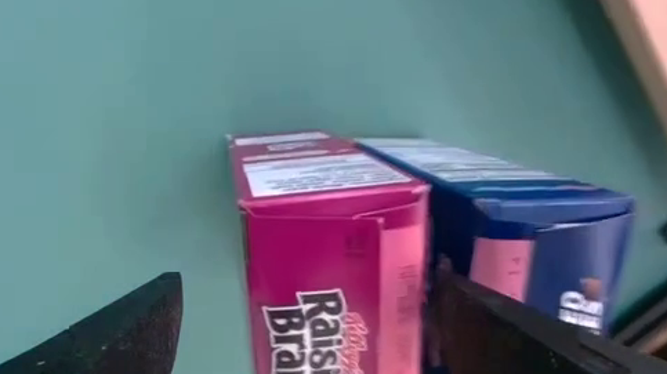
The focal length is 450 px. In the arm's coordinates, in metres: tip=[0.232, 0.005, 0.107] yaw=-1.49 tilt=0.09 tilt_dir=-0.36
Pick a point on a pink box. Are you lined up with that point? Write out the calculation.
Pink box: at (329, 284)
Spot straight below the gripper: (316, 287)
Offset right in the picture: about 0.003 m
Offset up in the picture: about 0.001 m
Picture right, in the arm's axes = (cos(yaw), sin(yaw)) = (cos(-1.49), sin(-1.49)) = (0.081, -0.997)
Picture up, in the arm's axes = (-sin(yaw), cos(yaw)) = (0.997, 0.081)
Move = offset right * picture right + offset up * picture up = 0.003 * (0.081, -0.997) + 0.001 * (0.997, 0.081) = (0.001, -0.003) m
New position = tip + move = (0.232, 0.005) + (0.001, -0.003) = (0.233, 0.002) m
Length of the move = sqrt(0.001^2 + (-0.003)^2) = 0.003 m
Lined up (within 0.02 m)? 0.003 < 0.02, so yes
